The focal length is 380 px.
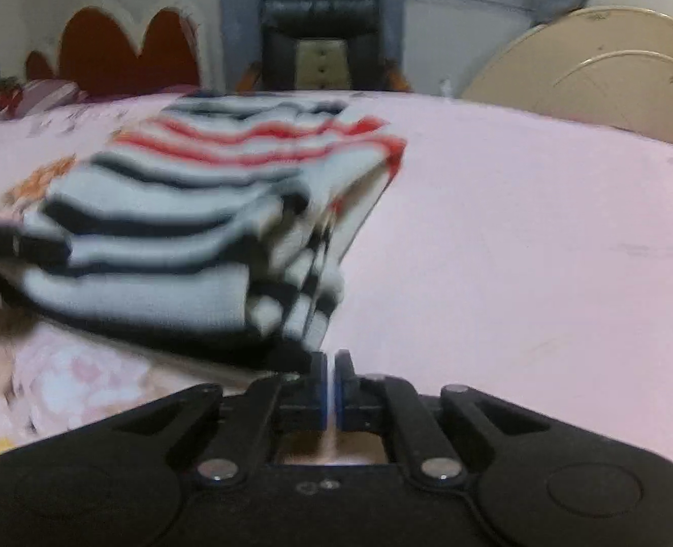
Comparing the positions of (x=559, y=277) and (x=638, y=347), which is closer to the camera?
(x=638, y=347)

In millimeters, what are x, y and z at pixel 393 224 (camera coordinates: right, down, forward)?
(36, -31, 232)

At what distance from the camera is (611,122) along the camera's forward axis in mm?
1218

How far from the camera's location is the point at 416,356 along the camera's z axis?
160 millimetres

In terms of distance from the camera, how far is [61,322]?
15.8 centimetres

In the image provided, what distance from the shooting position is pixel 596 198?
27.4 cm

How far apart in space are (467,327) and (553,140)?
31.6 cm

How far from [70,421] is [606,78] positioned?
70.70 inches

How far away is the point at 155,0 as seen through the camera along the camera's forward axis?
125.1 centimetres

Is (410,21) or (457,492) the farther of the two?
(410,21)

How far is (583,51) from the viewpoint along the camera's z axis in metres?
1.083

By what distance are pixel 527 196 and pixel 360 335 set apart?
194mm

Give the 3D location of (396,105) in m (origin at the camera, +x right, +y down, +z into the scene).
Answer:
(0.070, -0.194, 0.402)

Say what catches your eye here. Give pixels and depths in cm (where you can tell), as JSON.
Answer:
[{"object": "red scalloped headboard", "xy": [132, 54], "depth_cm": 141.0}, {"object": "sweater", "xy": [198, 211]}]

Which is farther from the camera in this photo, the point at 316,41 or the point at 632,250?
the point at 316,41

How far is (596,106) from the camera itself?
1.208m

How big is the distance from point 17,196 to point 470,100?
5.264 ft

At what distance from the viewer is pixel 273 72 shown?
4.071ft
